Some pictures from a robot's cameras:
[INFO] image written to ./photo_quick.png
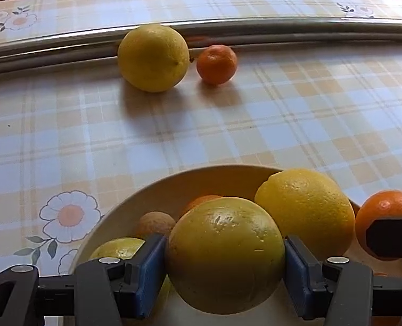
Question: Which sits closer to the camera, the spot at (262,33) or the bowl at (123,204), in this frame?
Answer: the bowl at (123,204)

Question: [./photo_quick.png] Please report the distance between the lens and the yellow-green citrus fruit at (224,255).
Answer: 12.8 centimeters

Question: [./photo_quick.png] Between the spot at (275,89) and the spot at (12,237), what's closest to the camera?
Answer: the spot at (12,237)

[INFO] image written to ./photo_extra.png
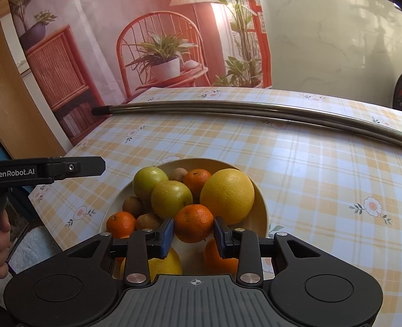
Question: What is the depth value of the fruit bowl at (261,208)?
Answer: 18.8 centimeters

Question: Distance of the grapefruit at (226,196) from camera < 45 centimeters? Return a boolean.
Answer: true

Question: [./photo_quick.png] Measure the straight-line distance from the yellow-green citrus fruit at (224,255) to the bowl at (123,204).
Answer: 10.8 centimeters

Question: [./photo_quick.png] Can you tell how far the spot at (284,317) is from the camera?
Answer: 20.9 centimeters

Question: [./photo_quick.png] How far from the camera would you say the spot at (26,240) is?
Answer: 23.0 centimeters

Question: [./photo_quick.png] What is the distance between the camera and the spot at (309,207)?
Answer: 20.2 centimeters

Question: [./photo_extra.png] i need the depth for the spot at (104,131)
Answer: 49.1 centimeters

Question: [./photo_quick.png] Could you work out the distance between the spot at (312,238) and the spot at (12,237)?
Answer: 18.0 centimeters

